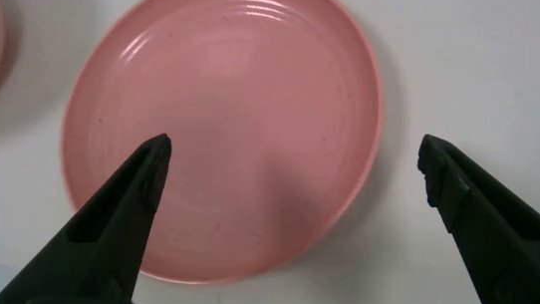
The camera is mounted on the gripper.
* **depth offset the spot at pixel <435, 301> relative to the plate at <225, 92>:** -2.1 inches
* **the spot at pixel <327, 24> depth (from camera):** 6.6 inches
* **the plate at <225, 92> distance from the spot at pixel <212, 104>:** 0.4 inches
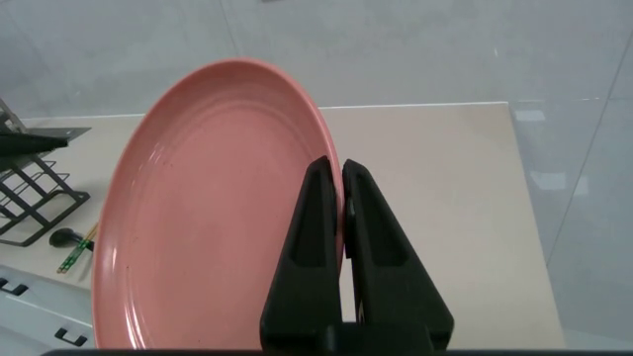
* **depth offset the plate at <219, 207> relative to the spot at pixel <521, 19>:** -15.1 inches
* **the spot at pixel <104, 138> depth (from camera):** 37.8 inches
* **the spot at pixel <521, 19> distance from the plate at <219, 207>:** 25.4 inches
